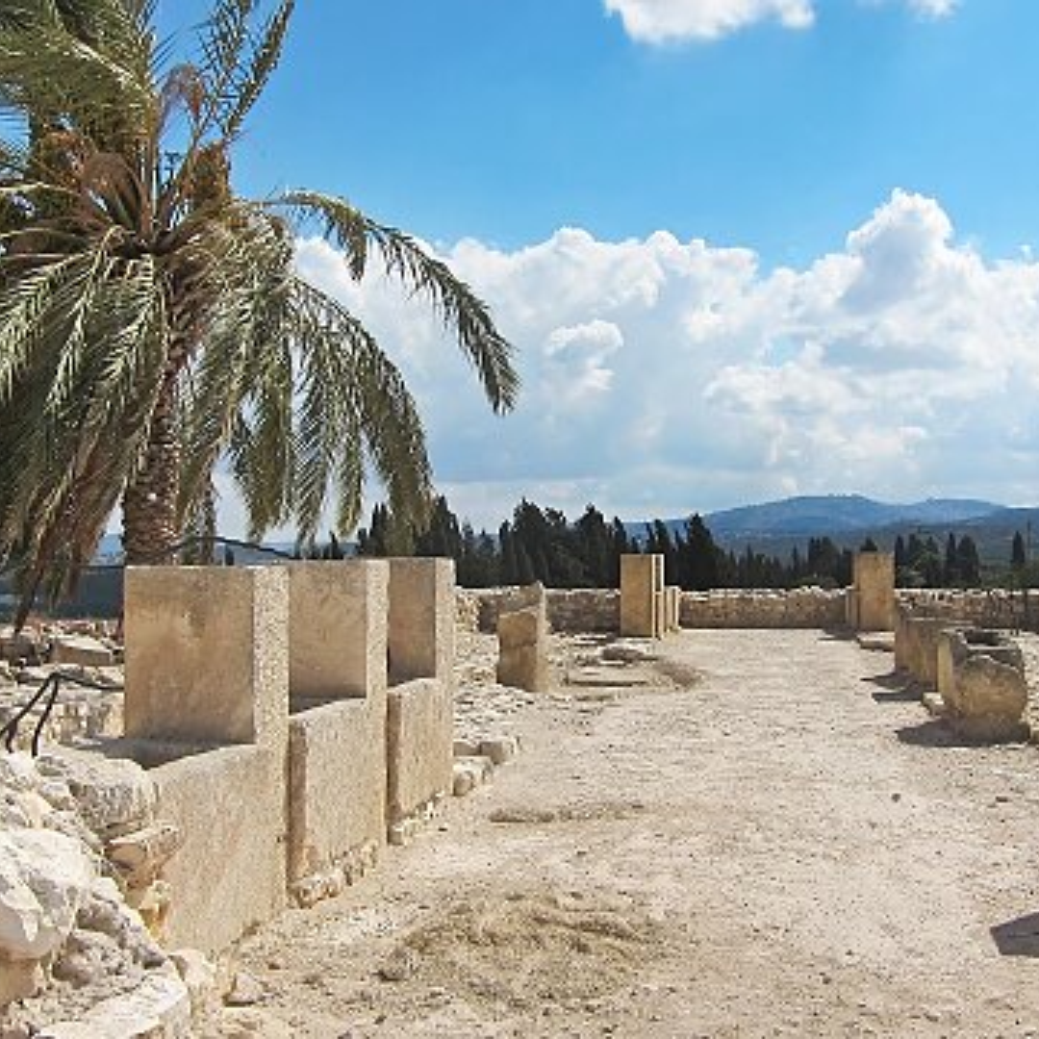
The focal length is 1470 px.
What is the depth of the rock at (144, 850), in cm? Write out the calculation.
Edges: (109, 860), (182, 834)
True span ~ 26.1 cm
Span in the image = sqrt((182 - 109)**2 + (860 - 834)**2) = 77 px
Distance = focal length * true span / span in the image = 1470 * 26.1 / 77 = 498.3 cm
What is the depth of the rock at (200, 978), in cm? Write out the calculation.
Edges: (182, 949), (212, 1011)
True span ~ 22.3 cm
Span in the image = sqrt((212 - 182)**2 + (1011 - 949)**2) = 69 px
Distance = focal length * true span / span in the image = 1470 * 22.3 / 69 = 475.1 cm
